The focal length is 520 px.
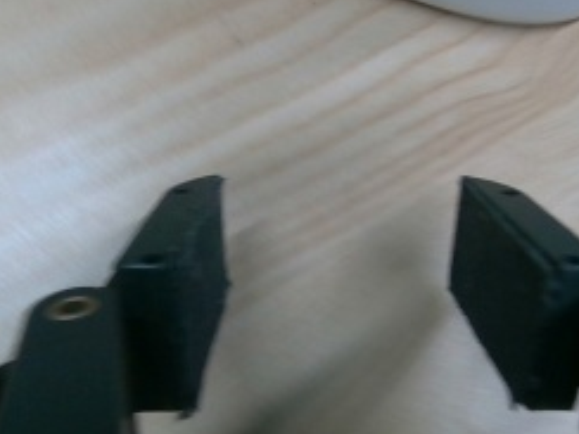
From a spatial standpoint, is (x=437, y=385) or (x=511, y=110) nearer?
(x=437, y=385)

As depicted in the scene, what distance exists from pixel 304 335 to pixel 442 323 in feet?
0.098

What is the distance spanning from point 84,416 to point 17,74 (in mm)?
97

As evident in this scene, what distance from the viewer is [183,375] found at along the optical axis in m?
0.075

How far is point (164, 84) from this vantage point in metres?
0.125

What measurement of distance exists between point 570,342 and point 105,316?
0.065m

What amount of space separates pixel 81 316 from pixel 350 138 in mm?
77

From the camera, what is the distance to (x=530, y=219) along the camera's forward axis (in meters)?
0.080

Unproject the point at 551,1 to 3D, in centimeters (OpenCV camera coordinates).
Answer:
(6.8, -5.6, 13.3)

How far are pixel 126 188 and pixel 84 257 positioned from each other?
0.69 inches

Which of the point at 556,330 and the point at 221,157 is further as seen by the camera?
the point at 221,157

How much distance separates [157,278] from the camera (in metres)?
0.071

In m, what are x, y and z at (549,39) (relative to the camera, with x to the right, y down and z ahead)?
(0.072, -0.049, 0.141)

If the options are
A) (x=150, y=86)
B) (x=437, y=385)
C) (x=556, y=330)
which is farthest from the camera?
(x=150, y=86)

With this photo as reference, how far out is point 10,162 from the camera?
11.4 centimetres

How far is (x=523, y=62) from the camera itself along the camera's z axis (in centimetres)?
13.7

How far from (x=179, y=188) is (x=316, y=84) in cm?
5.1

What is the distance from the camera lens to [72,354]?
6.1 centimetres

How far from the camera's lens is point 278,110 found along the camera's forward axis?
0.125 metres

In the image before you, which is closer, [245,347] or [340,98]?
[245,347]

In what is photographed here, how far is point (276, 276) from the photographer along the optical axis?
0.361ft

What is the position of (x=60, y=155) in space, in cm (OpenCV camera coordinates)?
(-5.1, -1.4, 11.6)

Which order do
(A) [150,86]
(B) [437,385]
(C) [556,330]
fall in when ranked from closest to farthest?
1. (C) [556,330]
2. (B) [437,385]
3. (A) [150,86]
